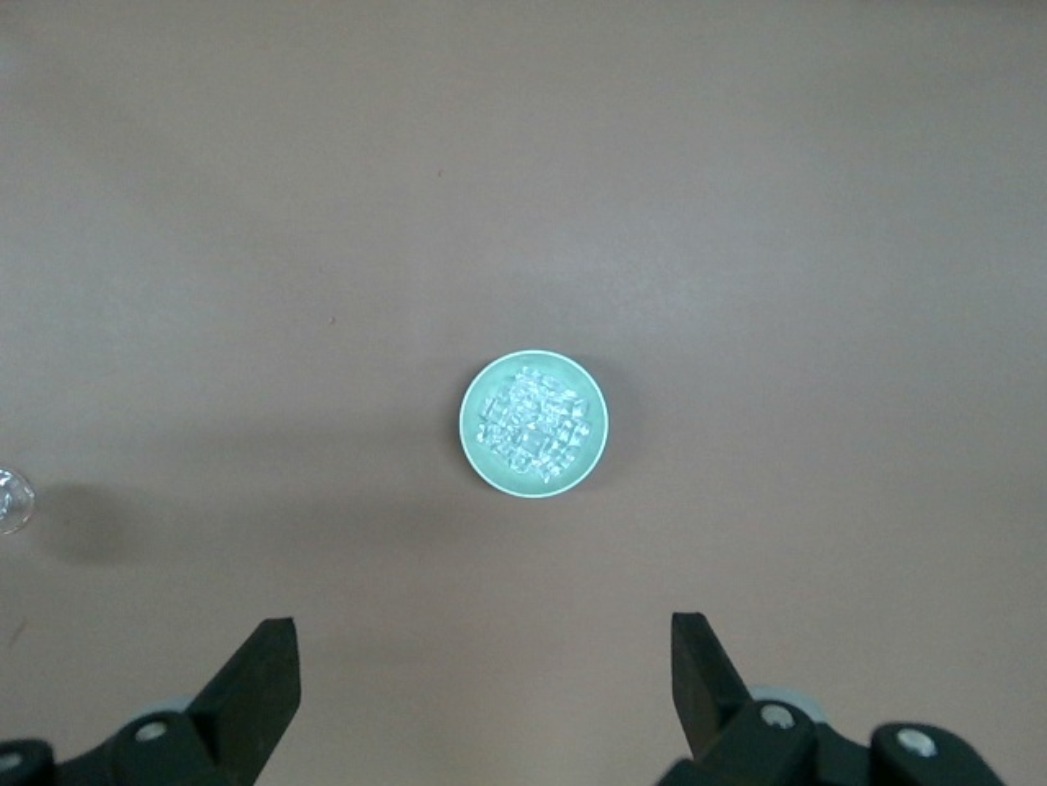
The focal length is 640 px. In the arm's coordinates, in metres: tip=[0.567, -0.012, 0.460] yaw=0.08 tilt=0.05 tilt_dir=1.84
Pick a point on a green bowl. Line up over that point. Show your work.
Green bowl: at (493, 467)
Going straight down, the gripper lands at: (516, 428)
Offset right in the image ≈ -0.022 m
Offset up in the image ≈ -0.036 m
Image right, in the arm's axes = (cos(yaw), sin(yaw)) = (cos(0.08), sin(0.08)) = (0.997, 0.080)
Image up, in the arm's axes = (-sin(yaw), cos(yaw)) = (-0.080, 0.997)
Move = offset right × image right + offset up × image up = -0.022 × (0.997, 0.080) + (-0.036) × (-0.080, 0.997) = (-0.019, -0.038) m
Target = tip + move = (0.567, -0.012) + (-0.019, -0.038) = (0.548, -0.050) m
Distance to move = √((-0.019)² + (-0.038)²) = 0.042 m
Already lined up (within 0.02 m)? 0.042 ≥ 0.02, so no
